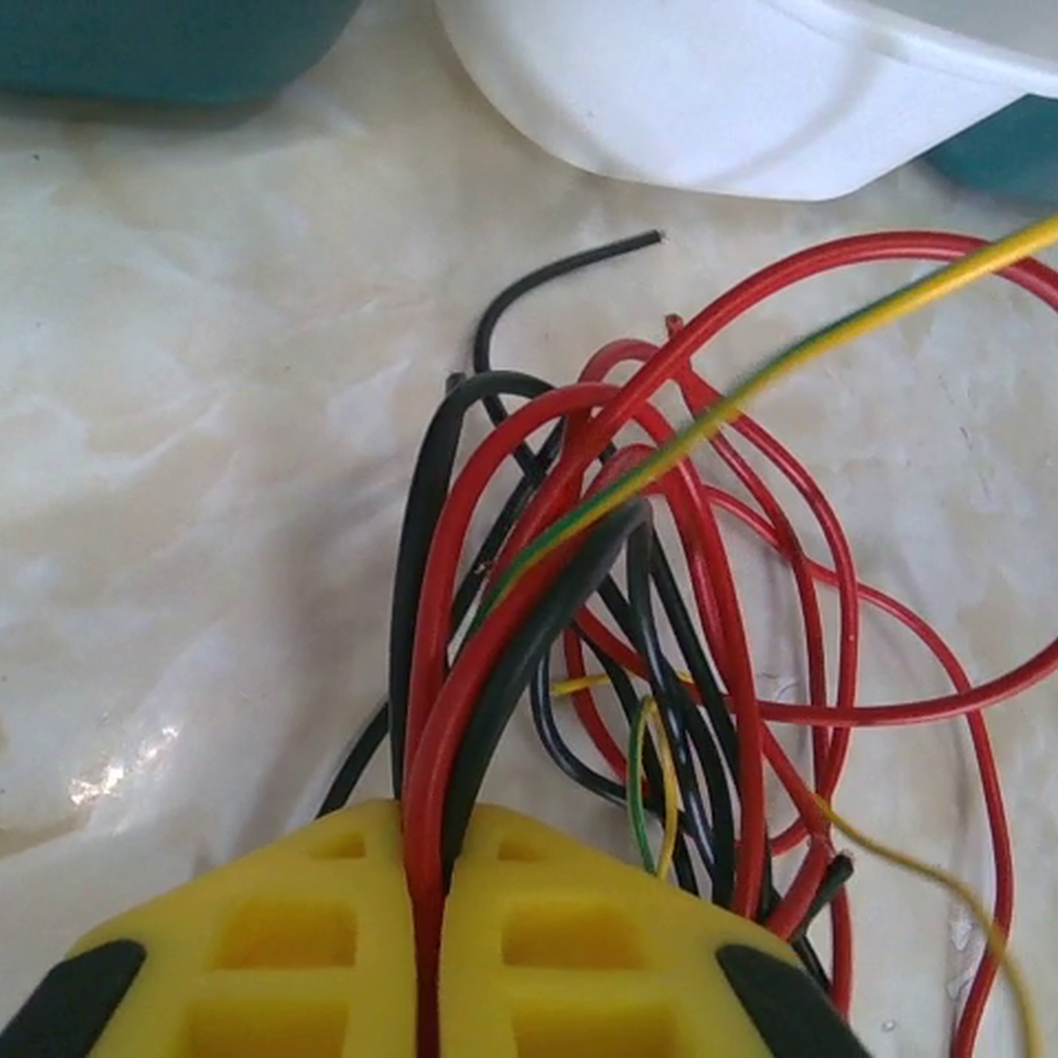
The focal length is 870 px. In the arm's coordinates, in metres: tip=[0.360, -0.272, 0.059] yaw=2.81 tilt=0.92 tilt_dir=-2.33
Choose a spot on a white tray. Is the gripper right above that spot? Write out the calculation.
White tray: pixel (768, 89)
Spot straight below the gripper: (292, 852)
Gap right in the picture ≈ 0.067 m
Gap up in the picture ≈ 0.135 m
Picture right, in the arm's axes = (cos(yaw), sin(yaw)) = (cos(2.81), sin(2.81)) = (-0.946, 0.326)
Picture up, in the arm's axes = (-sin(yaw), cos(yaw)) = (-0.326, -0.946)
Move = gap right × picture right + gap up × picture up = 0.067 × (-0.946, 0.326) + 0.135 × (-0.326, -0.946) = (-0.107, -0.106) m
New position = tip + move = (0.360, -0.272) + (-0.107, -0.106) = (0.253, -0.378) m
Distance to move = √((-0.107)² + (-0.106)²) = 0.151 m
Lined up (within 0.02 m)? 0.151 ≥ 0.02, so no
